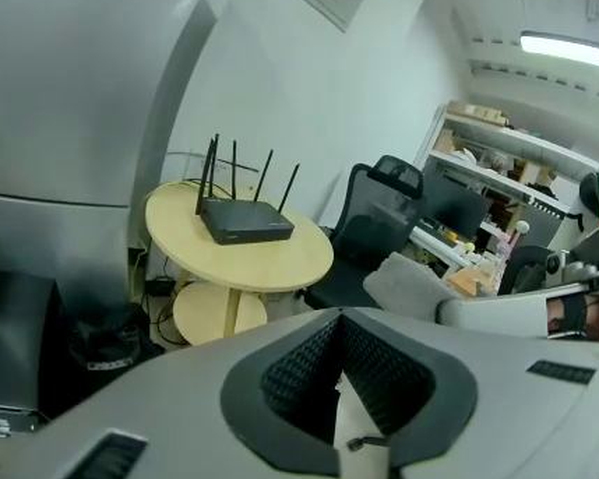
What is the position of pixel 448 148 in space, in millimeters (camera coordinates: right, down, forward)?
(1507, -895, 1653)

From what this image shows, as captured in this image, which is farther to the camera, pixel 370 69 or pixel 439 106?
pixel 439 106

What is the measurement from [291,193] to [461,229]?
1370 mm

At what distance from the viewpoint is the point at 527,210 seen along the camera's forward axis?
891 mm

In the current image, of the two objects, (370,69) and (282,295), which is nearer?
(370,69)

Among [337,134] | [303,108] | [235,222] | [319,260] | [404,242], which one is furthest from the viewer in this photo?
[404,242]

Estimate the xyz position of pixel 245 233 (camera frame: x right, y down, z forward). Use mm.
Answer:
(-140, -13, 550)

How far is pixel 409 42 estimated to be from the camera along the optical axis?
39.73 inches

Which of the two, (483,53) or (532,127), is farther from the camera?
(532,127)

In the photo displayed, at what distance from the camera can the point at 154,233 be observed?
449 mm

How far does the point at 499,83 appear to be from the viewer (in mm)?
1415

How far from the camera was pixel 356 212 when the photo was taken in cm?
121.1

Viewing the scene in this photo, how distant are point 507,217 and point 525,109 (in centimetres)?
144.9

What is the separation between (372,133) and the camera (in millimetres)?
1189

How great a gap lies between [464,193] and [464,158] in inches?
21.10

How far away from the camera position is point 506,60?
1.047 meters

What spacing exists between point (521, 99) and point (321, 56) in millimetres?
2651

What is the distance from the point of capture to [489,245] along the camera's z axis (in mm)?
1722

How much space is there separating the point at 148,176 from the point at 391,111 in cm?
148.1

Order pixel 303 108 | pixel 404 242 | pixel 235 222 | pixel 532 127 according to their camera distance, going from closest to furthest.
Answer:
pixel 235 222 < pixel 303 108 < pixel 404 242 < pixel 532 127

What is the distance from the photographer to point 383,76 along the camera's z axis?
95.8cm

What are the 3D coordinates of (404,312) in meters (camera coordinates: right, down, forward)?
(0.078, 0.059, 0.148)

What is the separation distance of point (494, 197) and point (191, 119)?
295.5 cm
